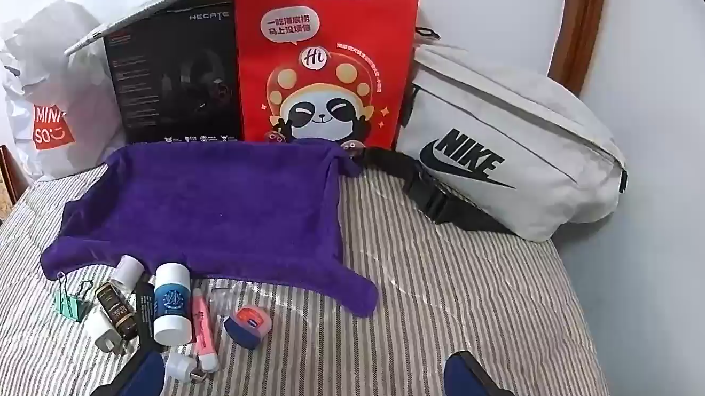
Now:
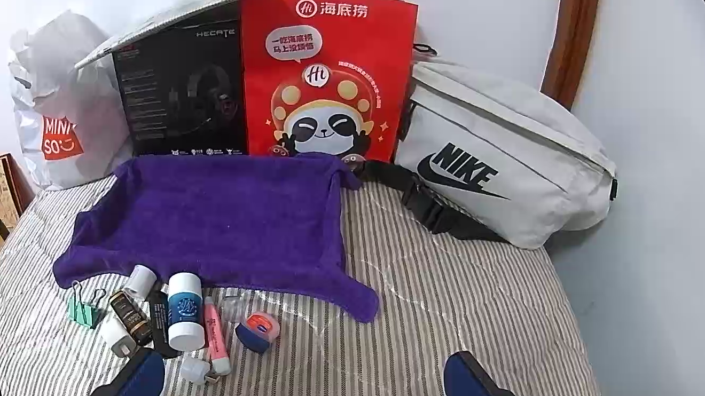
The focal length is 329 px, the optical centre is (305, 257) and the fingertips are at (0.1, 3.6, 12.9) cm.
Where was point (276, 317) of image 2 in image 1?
[267, 311]
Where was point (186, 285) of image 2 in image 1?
[173, 276]
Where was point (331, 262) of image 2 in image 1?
[328, 254]
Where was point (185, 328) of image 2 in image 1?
[171, 322]
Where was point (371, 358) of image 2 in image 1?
[369, 355]
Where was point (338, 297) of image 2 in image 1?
[334, 290]
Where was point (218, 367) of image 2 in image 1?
[206, 364]
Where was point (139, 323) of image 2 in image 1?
[124, 316]
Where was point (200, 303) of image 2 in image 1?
[188, 295]
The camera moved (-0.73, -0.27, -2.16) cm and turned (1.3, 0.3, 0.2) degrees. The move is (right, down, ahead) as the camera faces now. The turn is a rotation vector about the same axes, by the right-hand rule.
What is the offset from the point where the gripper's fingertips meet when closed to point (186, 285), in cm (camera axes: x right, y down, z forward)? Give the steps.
Match in image 1: (173, 276)
Lens distortion: too large to triangulate
Estimated depth ≈ 31.9 cm
Right of the camera ≈ -12.1 cm
Down from the camera ≈ 2.8 cm
Offset = (right, down, depth) - fingertips = (-12.1, 2.8, 31.9) - (0.1, 3.6, 12.9) = (-12.2, -0.8, 19.0) cm
If I closed now, would that point be between the fingertips? no
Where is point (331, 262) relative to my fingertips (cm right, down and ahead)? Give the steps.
Match in image 1: (328, 254)
Lens distortion: small
Corrected for the turn = (328, 254) rotated by (-1.3, -0.3, -0.2) degrees = (326, 261)
Parallax in x = 326 - 331 = -5 px, too small to triangulate
Estimated depth ≈ 33.7 cm
Right of the camera = (x - centre x) · depth / focal length = (331 - 305) · 33.7 / 329 = 2.7 cm
Down from the camera = (y - centre y) · depth / focal length = (262 - 257) · 33.7 / 329 = 0.5 cm
Offset = (right, down, depth) - fingertips = (2.7, 0.5, 33.7) - (0.1, 3.6, 12.9) = (2.6, -3.1, 20.8) cm
If I closed now, would that point be between the fingertips? no
